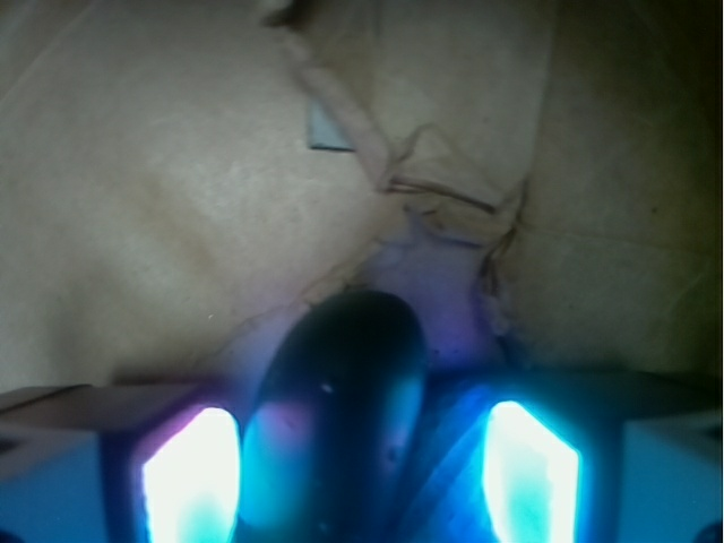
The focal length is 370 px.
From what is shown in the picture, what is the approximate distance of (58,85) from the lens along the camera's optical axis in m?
0.06

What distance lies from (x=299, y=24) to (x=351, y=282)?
1.76 inches

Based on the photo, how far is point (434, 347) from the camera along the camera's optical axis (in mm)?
67

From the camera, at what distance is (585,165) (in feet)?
0.20

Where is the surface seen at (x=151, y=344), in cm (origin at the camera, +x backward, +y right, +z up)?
(-7.0, -3.7, -1.3)

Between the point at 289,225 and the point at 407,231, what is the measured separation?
0.02 metres

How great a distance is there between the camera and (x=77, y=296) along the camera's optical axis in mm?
70

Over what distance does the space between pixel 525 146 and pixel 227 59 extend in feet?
0.17

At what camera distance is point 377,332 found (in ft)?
0.22

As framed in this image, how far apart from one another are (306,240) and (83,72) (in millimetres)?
51

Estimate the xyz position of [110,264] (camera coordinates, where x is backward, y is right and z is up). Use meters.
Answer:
(-0.069, -0.044, 0.002)

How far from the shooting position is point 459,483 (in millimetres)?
74

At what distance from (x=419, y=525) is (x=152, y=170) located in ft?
0.29

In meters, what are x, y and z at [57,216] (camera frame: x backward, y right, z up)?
(-0.068, -0.055, 0.012)

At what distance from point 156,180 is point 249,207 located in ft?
0.06

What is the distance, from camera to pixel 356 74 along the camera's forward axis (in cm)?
6.1

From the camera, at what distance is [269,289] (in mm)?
67

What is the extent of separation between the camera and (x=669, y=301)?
0.202ft
